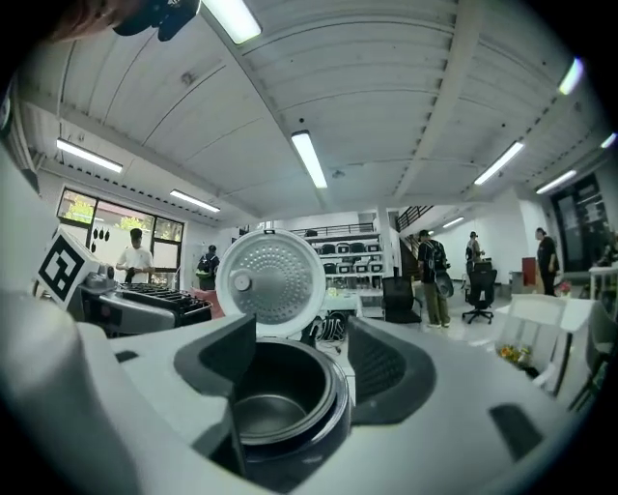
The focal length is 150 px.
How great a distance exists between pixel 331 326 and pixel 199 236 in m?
4.508

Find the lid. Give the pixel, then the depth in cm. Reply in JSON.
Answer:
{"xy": [270, 280], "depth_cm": 34.6}

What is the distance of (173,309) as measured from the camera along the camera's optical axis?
2.804 feet

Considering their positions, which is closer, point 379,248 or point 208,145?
point 208,145

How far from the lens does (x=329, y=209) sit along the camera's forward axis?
370.1cm

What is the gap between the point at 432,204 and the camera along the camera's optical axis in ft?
9.480

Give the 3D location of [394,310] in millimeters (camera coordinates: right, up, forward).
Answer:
(1412, -964, 1881)

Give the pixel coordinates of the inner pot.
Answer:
(266, 411)

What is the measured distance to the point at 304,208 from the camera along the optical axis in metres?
3.867

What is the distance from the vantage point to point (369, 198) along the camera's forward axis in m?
3.402

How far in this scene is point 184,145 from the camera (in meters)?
1.514

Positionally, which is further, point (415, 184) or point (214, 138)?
point (415, 184)

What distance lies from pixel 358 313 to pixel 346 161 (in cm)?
248.3

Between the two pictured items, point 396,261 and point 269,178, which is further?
point 396,261

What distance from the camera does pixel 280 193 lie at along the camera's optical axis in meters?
3.206

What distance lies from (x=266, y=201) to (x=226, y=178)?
1236 mm

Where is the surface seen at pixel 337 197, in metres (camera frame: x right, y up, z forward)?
(0.903, 1.218, 3.445)

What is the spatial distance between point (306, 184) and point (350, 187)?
0.974m

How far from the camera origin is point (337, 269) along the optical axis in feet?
10.307
